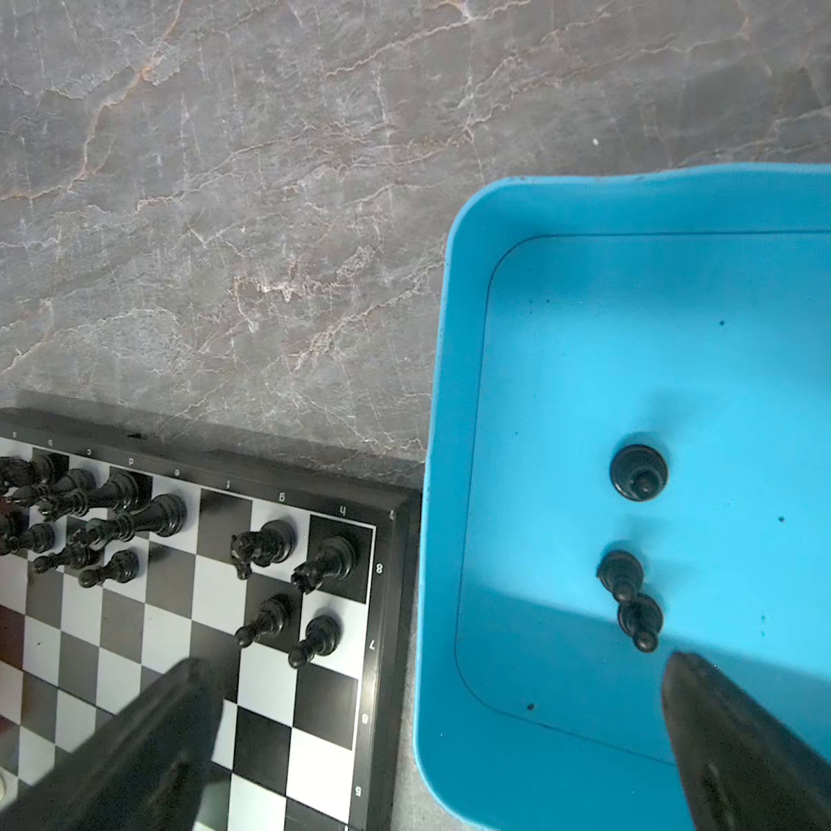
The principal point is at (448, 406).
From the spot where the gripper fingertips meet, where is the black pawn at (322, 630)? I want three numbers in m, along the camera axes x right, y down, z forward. (-0.049, 0.037, 0.106)
